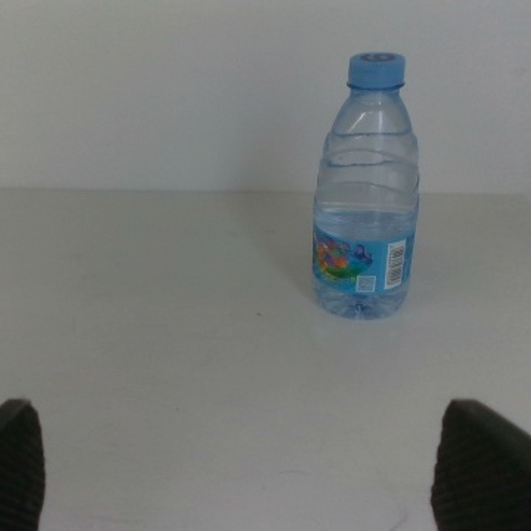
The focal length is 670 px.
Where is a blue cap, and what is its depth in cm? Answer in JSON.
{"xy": [375, 71], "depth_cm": 37.6}
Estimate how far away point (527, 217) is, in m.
0.581
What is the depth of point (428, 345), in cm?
42.0
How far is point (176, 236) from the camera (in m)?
0.570
